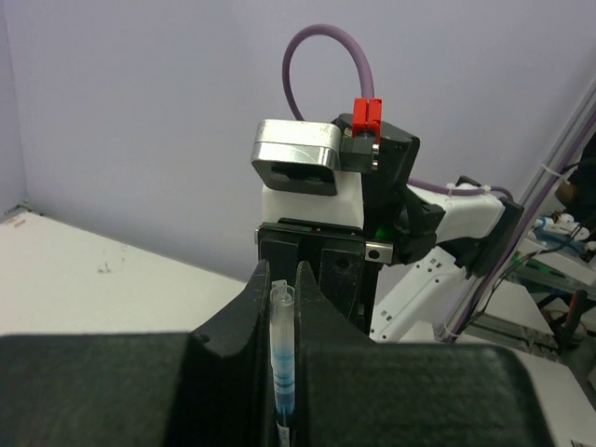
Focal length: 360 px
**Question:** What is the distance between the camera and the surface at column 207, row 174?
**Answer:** about 759 millimeters

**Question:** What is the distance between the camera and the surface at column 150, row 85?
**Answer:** about 694 millimeters

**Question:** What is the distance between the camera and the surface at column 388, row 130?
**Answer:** about 262 millimeters

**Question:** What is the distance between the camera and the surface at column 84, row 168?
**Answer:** about 800 millimeters

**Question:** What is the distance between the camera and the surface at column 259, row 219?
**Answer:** about 786 millimeters

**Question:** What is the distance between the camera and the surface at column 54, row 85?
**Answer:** about 725 millimeters

